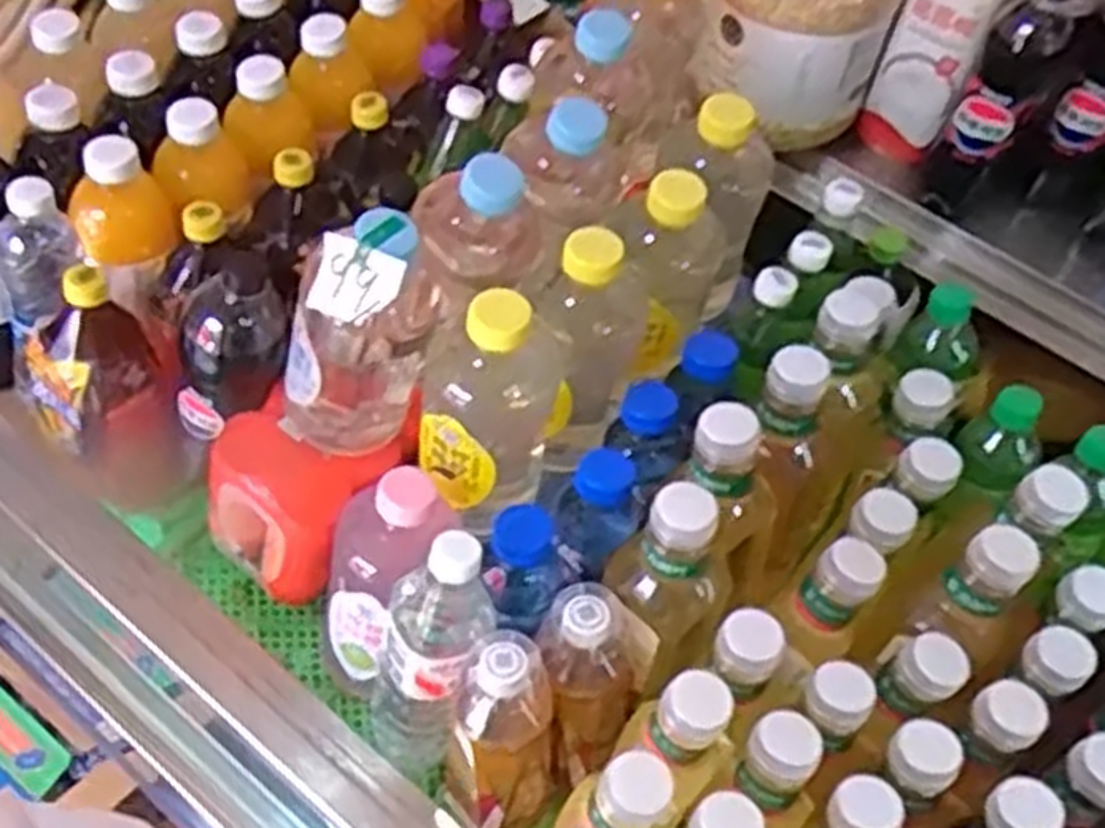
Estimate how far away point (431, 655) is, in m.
0.756
